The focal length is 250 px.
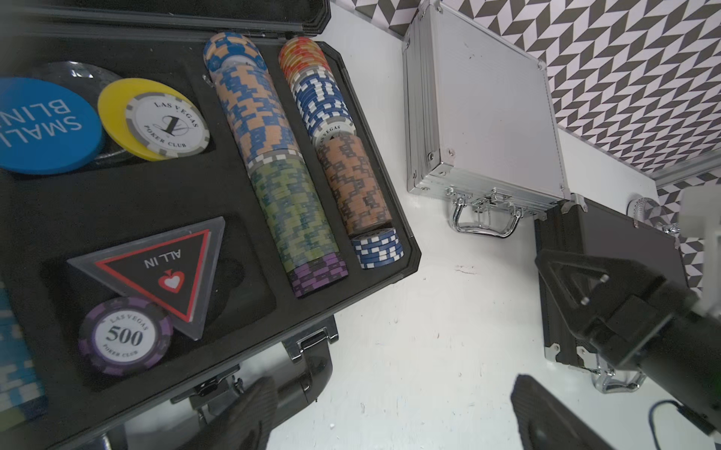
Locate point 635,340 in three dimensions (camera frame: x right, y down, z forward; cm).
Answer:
(18.2, 7.1, 17.2)

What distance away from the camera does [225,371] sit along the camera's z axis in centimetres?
14.5

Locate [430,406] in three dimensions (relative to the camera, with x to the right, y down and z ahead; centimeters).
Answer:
(5.9, 16.0, 24.3)

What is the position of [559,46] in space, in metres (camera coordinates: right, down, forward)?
(0.266, -0.240, 0.351)

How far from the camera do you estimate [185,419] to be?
0.163 meters

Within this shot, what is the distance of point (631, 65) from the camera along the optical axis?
377mm

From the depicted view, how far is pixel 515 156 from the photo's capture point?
0.923ft

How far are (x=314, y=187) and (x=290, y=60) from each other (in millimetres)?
100

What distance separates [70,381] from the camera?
113 mm

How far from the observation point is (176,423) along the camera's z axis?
0.161 metres

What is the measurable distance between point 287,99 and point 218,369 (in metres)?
0.181

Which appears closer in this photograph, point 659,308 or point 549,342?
point 659,308

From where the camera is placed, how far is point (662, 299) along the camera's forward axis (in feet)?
0.551

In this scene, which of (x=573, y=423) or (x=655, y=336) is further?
(x=655, y=336)

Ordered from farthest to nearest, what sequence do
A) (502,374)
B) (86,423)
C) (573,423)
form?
(502,374)
(86,423)
(573,423)

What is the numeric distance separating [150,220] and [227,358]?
0.280 ft

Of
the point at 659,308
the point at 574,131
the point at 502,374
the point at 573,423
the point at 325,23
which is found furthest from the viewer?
the point at 574,131

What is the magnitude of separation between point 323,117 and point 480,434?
0.324m

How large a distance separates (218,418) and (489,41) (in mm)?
416

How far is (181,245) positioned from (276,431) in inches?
5.67

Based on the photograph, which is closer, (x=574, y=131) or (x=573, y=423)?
(x=573, y=423)

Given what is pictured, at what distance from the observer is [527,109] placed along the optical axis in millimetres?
317

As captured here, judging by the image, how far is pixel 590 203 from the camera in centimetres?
34.1
